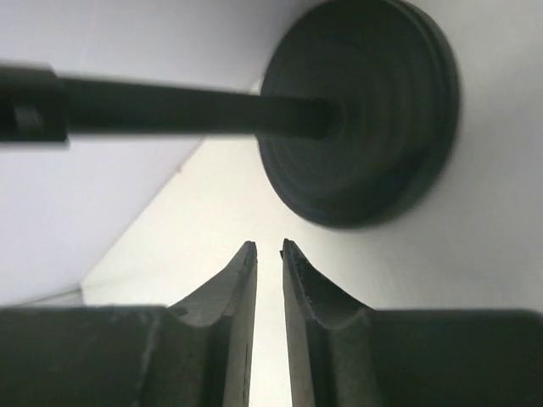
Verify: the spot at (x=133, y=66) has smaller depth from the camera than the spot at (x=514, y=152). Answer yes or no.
No
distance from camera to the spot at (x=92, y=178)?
28.5 cm
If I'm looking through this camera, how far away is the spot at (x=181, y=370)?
4.0 cm
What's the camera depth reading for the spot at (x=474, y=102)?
12.3 cm
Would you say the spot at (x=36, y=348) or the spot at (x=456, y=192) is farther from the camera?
The spot at (x=456, y=192)
